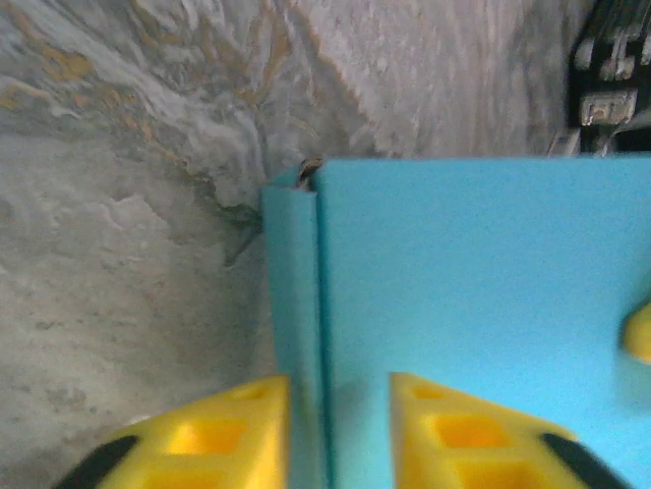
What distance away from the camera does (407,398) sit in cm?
7.5

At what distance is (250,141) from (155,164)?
0.085 feet

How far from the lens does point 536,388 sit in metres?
0.14

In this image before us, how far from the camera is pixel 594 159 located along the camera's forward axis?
137mm

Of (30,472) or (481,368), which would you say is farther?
(481,368)

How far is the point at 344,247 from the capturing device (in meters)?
0.09

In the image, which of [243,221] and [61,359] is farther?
[243,221]

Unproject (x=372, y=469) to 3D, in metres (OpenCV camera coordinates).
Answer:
(0.011, 0.059, 0.104)

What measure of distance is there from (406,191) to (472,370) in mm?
60

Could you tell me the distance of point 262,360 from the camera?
116 millimetres

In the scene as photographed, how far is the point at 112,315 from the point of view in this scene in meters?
0.08

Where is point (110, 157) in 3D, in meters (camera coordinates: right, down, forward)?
(-0.042, -0.017, 0.075)

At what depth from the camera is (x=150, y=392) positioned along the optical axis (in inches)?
3.53

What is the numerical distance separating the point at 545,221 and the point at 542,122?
229mm

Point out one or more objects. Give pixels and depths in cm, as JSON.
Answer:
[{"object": "box", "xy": [478, 275], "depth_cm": 11.6}]

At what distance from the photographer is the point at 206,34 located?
0.281 feet

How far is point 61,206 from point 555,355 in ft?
0.50

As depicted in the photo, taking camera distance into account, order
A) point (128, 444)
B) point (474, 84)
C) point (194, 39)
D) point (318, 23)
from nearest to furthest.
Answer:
point (128, 444) < point (194, 39) < point (318, 23) < point (474, 84)
